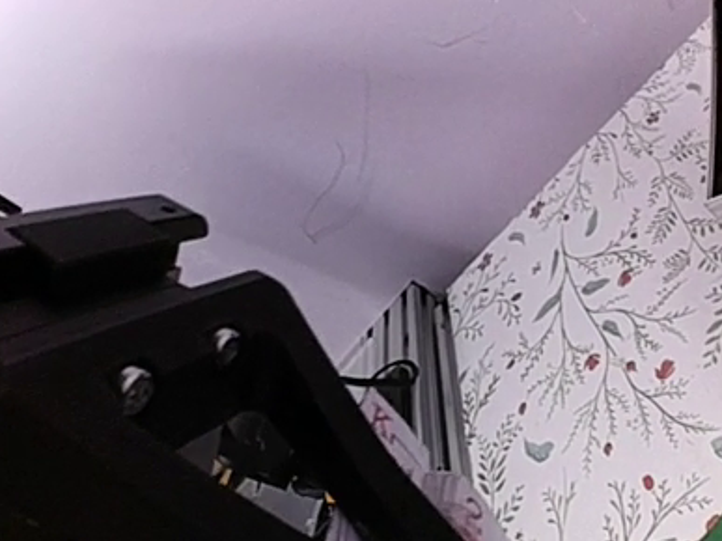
**Question:** Distance of pixel (392, 170) from the lens (cm)?
**Answer:** 58.7 cm

**Question:** How much farther away does pixel (721, 347) sit than pixel (178, 396) (cm)?
**Answer:** 16.9 cm

**Question:** So how far is pixel (178, 396) from pixel (467, 217) (cm)?
**Answer:** 53.3 cm

**Question:** Find the depth of pixel (467, 217). Use cm.
**Answer:** 60.7 cm

**Question:** Say which is more distant from the camera: pixel (650, 118) or pixel (413, 370).
**Answer:** Pixel (413, 370)

